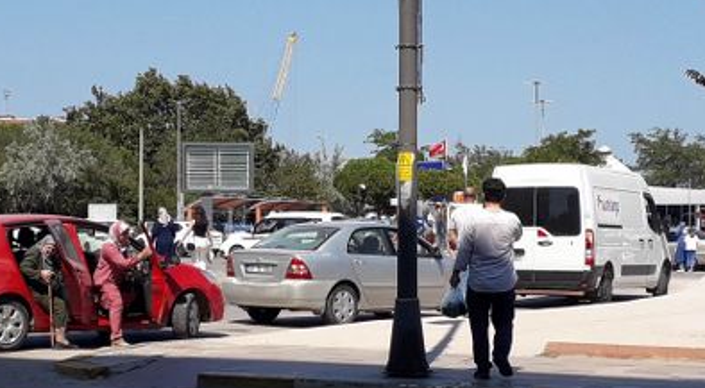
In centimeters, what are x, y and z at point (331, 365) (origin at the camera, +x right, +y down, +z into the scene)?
(-20, 168, 1309)

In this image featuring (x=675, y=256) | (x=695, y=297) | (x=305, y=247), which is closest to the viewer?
(x=305, y=247)

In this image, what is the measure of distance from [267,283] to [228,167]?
32.7m

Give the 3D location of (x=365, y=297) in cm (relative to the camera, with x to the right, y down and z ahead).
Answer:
(19, 151, 1949)

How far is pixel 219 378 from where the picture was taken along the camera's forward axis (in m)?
12.2

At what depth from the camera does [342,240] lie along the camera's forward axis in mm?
19361

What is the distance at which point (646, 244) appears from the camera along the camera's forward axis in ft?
79.6

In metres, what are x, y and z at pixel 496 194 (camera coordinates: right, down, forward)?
(1.26, 0.00, 11.78)

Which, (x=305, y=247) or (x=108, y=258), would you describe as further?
(x=305, y=247)

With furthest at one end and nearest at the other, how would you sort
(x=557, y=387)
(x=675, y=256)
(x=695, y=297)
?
(x=675, y=256)
(x=695, y=297)
(x=557, y=387)

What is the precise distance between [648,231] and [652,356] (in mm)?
10877

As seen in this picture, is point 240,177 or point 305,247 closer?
point 305,247

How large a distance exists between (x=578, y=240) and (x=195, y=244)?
552 inches

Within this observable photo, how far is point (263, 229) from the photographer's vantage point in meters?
44.5

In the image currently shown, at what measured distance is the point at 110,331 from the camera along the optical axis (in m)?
15.9

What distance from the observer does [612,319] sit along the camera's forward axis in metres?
18.9

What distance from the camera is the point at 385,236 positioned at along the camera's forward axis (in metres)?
20.0

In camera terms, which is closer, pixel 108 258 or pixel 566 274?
pixel 108 258

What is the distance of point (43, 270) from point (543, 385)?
6212mm

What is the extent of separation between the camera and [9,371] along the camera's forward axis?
13.5 m

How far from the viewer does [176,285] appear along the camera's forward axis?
1674cm

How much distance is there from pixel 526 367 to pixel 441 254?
8.03m

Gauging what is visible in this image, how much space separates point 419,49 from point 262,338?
5284 millimetres
